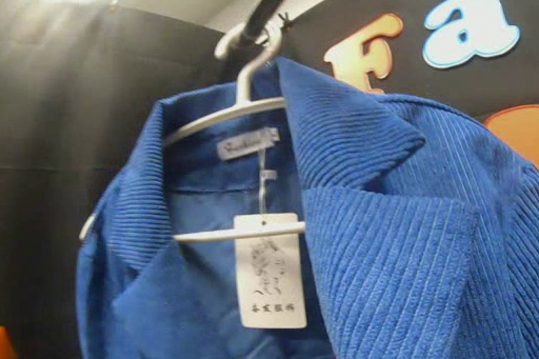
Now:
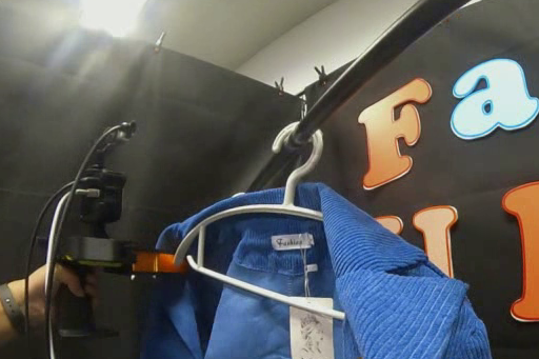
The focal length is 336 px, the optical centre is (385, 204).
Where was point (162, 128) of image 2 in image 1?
[120, 83]
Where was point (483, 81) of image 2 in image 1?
[457, 12]
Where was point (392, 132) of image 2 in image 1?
[360, 67]
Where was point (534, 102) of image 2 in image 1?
[513, 30]
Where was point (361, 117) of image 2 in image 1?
[327, 55]
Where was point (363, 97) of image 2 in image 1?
[329, 37]
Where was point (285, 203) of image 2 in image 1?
[239, 101]
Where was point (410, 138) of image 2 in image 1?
[380, 71]
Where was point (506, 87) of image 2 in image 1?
[483, 17]
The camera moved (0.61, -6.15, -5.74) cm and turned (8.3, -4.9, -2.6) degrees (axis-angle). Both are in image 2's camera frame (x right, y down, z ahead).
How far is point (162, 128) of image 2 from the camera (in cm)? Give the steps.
Same point in image 1: (120, 83)
Lens distortion: too large to triangulate
Depth by eye ≈ 94.1 cm
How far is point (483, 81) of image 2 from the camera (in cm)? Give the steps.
Same point in image 1: (457, 12)
Lens distortion: too large to triangulate
Depth by eye ≈ 82.6 cm
